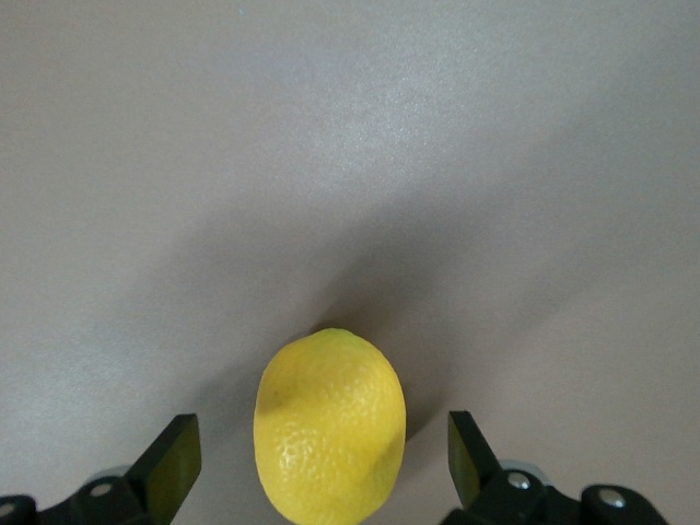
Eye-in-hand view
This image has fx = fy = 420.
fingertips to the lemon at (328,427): 0.012 m
